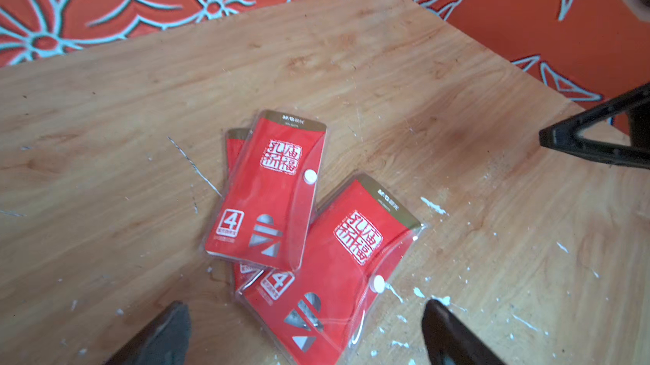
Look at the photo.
How far are you from the red card at (312, 304)? Measure from the fingertips.
A) 6.1 cm
B) 11.0 cm
B
